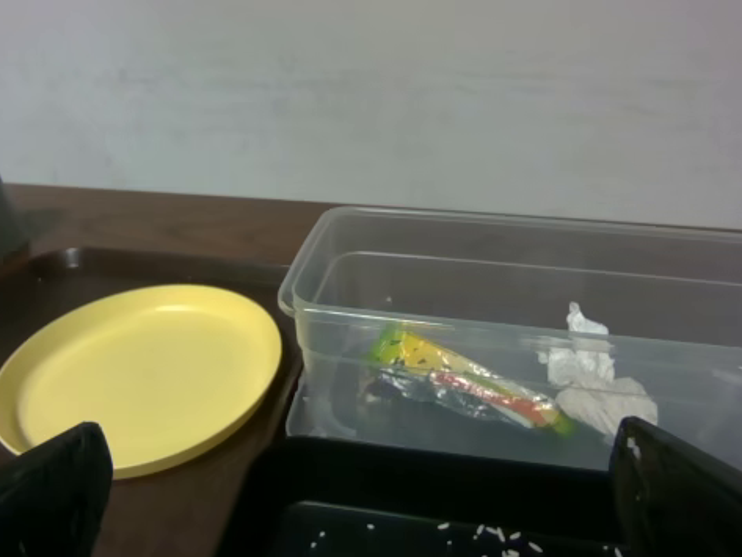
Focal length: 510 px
**What lateral correction lines the TCP up with the wrapper at (x=433, y=375) (millimeters)? Format: JSON Count right as positive.**
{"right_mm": 45}

**Is the yellow plate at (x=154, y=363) left or right of the robot hand? Format: JSON**
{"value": "left"}

**What forward advance puts the fingertips level with the yellow plate (millimeters)? Format: JSON**
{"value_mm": 235}

